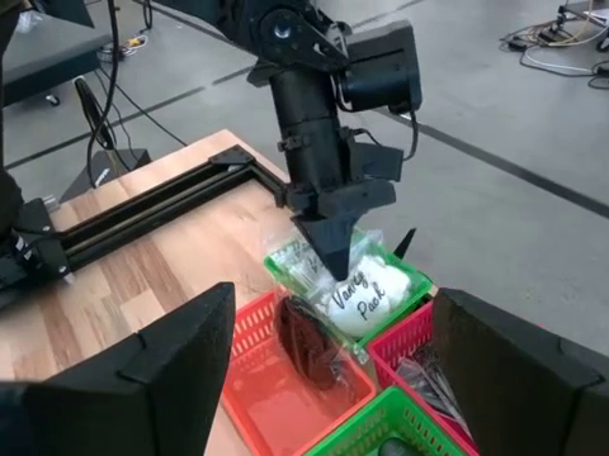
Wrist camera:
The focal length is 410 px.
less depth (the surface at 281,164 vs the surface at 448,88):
The surface at 281,164
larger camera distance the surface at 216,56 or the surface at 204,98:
The surface at 216,56
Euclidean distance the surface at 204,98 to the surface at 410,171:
160 centimetres
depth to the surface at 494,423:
8 centimetres
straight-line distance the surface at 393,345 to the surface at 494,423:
32 centimetres
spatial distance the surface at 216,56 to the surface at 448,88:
189 centimetres
